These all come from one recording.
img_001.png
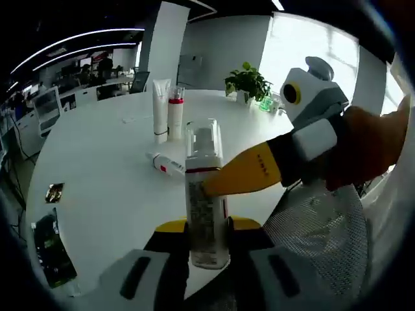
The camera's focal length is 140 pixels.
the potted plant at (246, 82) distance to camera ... 92.1 cm
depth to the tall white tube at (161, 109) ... 33.0 cm
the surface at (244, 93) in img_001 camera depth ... 94.7 cm
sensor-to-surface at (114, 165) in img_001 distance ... 28.2 cm
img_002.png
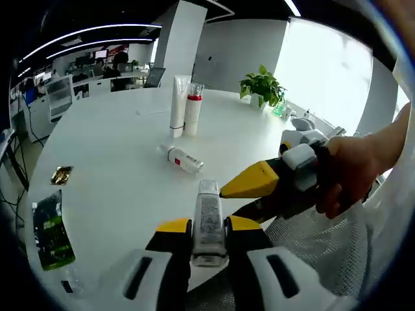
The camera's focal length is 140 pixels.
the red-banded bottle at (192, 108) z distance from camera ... 37.5 cm
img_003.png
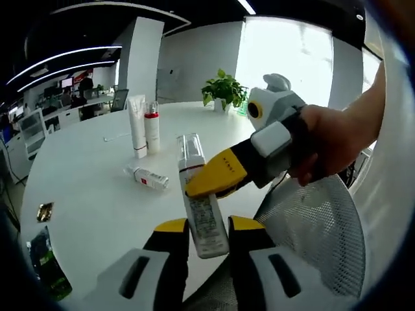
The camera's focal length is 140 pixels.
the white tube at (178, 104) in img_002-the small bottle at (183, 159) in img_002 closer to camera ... the small bottle
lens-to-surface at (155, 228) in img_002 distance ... 18.2 cm
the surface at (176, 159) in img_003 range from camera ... 40.0 cm
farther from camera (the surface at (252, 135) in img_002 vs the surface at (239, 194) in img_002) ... the surface at (252, 135) in img_002
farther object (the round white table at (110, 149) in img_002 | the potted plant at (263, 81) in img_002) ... the potted plant
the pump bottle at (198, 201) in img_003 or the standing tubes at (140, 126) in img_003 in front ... the pump bottle
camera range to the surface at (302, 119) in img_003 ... 11.1 cm
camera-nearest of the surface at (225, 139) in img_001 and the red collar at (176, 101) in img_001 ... the red collar at (176, 101) in img_001
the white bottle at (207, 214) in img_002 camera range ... 10.1 cm
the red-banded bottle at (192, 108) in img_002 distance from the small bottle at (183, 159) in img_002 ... 16.5 cm
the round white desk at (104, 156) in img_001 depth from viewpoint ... 29.9 cm
